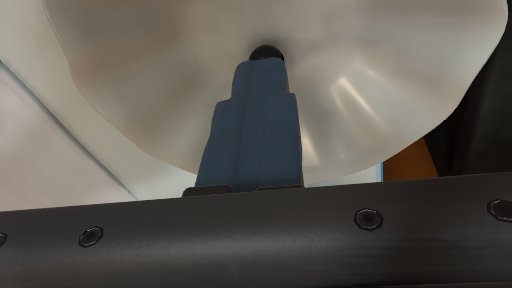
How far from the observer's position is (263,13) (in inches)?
6.56

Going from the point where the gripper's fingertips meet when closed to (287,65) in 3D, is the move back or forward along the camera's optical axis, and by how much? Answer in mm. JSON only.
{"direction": "forward", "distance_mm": 38}

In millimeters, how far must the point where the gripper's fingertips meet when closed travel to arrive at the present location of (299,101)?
56

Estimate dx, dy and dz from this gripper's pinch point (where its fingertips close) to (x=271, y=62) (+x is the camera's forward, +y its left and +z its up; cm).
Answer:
(-1.2, -0.3, 0.5)

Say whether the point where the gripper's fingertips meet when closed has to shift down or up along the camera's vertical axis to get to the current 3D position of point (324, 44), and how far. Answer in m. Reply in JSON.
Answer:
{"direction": "up", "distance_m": 0.023}

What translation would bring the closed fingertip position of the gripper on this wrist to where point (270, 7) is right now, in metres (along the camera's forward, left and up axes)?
(0.014, -0.004, 0.036)

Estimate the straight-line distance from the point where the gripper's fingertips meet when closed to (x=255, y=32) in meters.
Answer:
0.037

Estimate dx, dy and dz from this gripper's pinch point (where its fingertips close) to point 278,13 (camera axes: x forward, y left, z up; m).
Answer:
(0.016, -0.007, 0.034)

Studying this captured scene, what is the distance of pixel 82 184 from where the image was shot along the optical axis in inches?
11.11

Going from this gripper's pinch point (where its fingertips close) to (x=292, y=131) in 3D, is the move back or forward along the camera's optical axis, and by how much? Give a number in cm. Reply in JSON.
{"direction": "back", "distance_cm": 4.8}

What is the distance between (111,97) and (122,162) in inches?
3.89

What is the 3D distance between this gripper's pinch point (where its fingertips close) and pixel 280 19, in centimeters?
3.8

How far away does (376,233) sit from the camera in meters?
0.057

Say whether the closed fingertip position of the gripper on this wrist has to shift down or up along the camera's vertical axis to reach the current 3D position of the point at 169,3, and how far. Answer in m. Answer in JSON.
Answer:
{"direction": "up", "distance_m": 0.036}

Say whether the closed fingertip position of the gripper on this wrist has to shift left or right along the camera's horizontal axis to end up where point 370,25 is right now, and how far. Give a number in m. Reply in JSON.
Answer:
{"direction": "right", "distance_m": 0.050}

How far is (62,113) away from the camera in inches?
8.88

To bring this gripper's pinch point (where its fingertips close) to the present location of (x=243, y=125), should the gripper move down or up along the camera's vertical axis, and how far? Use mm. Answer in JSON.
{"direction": "down", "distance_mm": 21}

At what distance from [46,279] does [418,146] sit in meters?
0.551

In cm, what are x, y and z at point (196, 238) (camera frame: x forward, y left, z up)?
(6.2, 1.0, -1.7)

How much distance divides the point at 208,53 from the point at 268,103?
0.268ft
